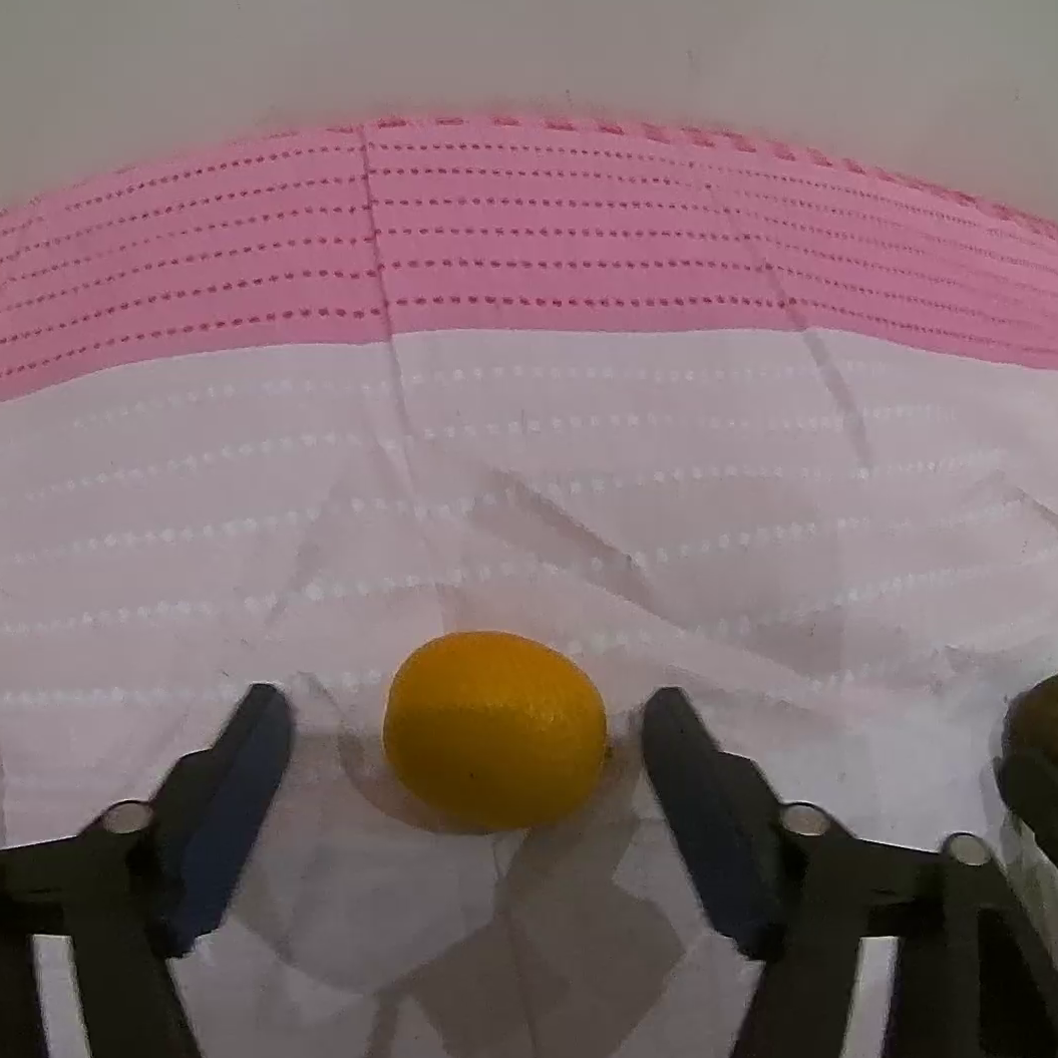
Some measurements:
Query: For a two-finger grasp, how wide is the orange at (491, 719)?
Result: Around 1.5 inches across.
